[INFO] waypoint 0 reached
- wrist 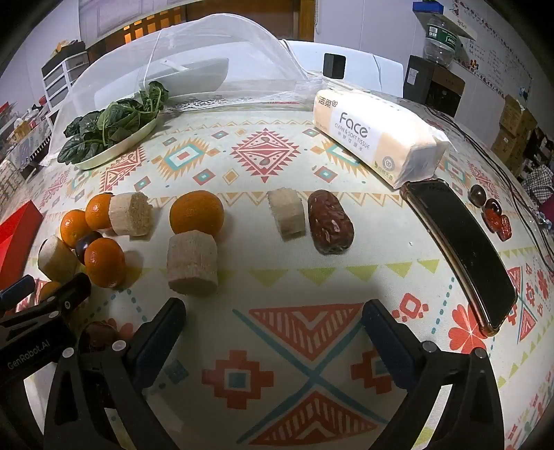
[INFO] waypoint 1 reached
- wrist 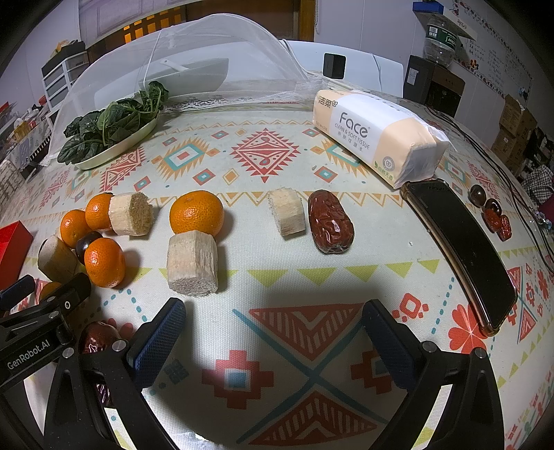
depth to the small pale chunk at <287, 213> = 123 mm
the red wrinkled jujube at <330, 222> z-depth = 121 mm
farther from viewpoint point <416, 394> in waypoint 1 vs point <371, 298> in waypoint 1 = Point <371, 298> in waypoint 1
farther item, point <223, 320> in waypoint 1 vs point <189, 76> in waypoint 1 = Point <189, 76> in waypoint 1
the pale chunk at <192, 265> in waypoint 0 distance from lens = 101 mm
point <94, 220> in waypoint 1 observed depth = 122 mm
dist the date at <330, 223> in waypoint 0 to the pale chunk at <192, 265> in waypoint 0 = 80 mm
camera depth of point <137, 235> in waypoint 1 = 136 mm
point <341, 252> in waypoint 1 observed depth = 136 mm
